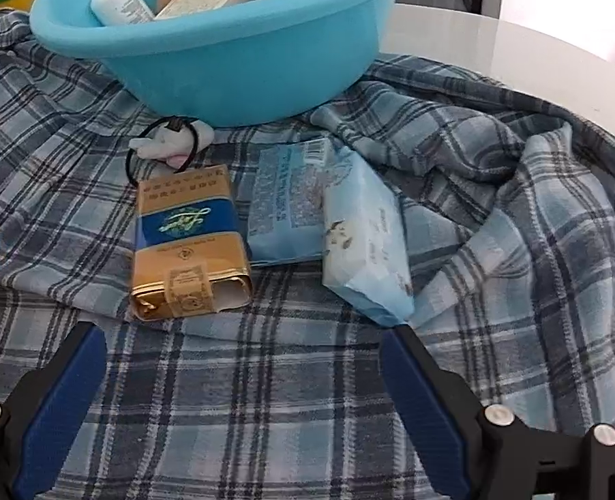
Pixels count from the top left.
> Which is nearest the camera out of the spot at pixel (493, 388) and the spot at pixel (436, 253)?
The spot at pixel (493, 388).
> How far away does the spot at pixel (400, 142) sit from the point where this was shot, in mm? Spell it out.
Two hundred thirty-two millimetres.
> How far off is the spot at pixel (207, 181) from whoever took this picture, in mm? Spell it out.
Two hundred sixteen millimetres.
> Distance of the spot at pixel (56, 96) from the lens, in mm? Spell it out.
Three hundred thirteen millimetres.
> Say which is nearer to the lens: the spot at pixel (344, 337) or the spot at pixel (187, 137).
The spot at pixel (344, 337).
